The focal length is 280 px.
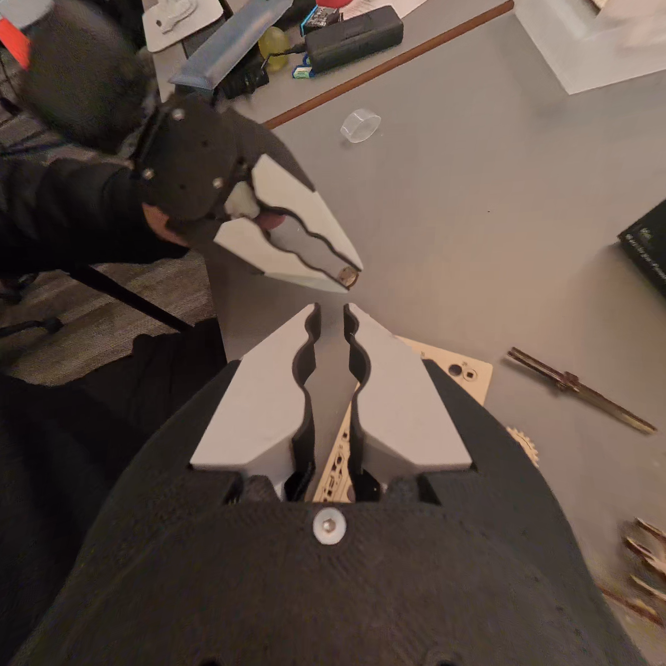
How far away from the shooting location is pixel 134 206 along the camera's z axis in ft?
0.79

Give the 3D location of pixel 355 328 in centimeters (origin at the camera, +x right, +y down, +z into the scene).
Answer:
(0.9, -0.2, 11.8)

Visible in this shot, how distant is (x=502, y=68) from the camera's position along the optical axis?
1.090ft

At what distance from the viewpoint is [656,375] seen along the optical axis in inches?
7.50

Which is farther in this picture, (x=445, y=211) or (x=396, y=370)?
(x=445, y=211)

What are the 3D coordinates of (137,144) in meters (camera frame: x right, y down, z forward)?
(-0.120, -0.116, 0.172)

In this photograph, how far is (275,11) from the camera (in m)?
0.41

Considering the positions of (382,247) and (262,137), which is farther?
(382,247)

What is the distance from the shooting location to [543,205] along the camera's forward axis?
255 mm

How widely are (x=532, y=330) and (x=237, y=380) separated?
9.00 inches

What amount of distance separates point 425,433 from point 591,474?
19.0cm

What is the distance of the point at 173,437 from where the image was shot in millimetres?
69

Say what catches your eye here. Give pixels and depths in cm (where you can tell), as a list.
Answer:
- punched wooden parts sheet (464, 375): 20.9 cm
- gear (524, 445)
- clear plastic cap (360, 124)
- disc (347, 277): 22.1 cm
- blurred part-built model (645, 555): 15.1 cm

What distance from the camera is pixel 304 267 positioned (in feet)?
0.67

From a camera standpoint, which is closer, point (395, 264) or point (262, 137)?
point (262, 137)

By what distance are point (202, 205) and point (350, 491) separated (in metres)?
0.22

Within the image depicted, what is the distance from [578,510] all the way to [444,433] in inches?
7.18

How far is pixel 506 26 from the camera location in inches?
14.08
